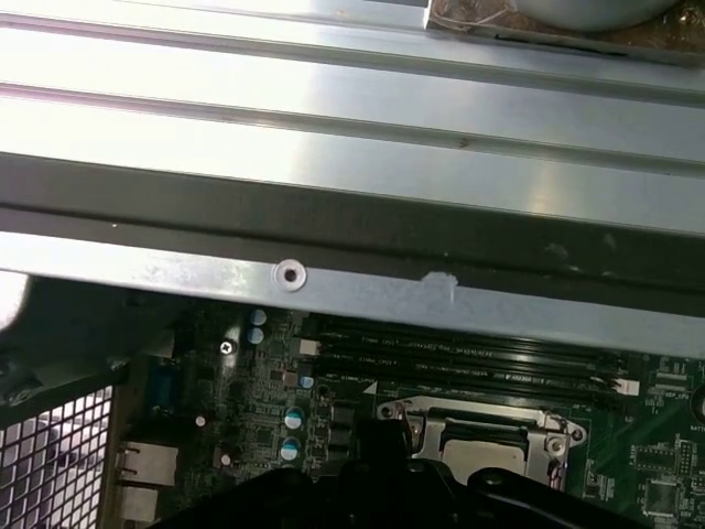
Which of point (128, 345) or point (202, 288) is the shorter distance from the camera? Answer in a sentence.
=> Point (202, 288) is the nearer one.
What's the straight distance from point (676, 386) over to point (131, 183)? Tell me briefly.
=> Somewhere around 10 inches.
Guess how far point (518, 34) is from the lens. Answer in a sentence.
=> Point (518, 34) sits about 9 inches away.
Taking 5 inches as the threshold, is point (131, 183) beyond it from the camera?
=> No
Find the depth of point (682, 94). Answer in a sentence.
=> I'd estimate 10 inches.
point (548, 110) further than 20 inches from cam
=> No
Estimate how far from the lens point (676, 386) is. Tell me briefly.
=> Close to 8 inches.
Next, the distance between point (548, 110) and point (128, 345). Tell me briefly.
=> roughly 9 inches
